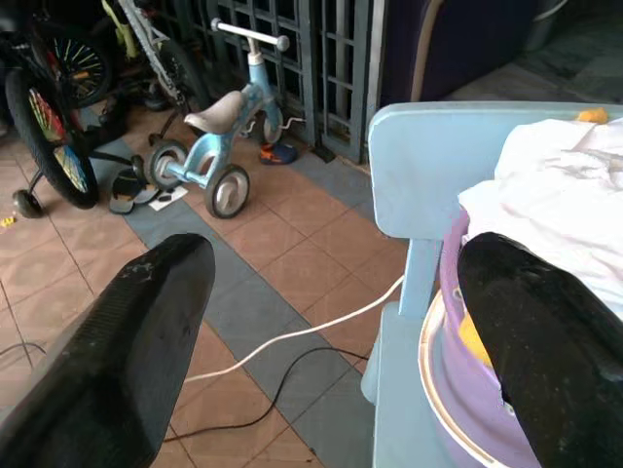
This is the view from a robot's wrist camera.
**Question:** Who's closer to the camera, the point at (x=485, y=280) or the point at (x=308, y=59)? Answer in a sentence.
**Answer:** The point at (x=485, y=280) is closest.

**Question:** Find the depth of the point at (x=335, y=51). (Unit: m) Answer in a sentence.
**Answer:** Its depth is about 1.27 meters.

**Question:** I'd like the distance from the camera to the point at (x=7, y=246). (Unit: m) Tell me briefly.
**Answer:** Close to 1.24 meters.

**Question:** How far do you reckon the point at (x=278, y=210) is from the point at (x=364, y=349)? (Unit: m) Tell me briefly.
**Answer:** About 0.53 meters, straight-line.

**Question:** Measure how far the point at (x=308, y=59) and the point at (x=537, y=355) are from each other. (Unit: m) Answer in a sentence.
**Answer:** The distance is about 1.35 meters.

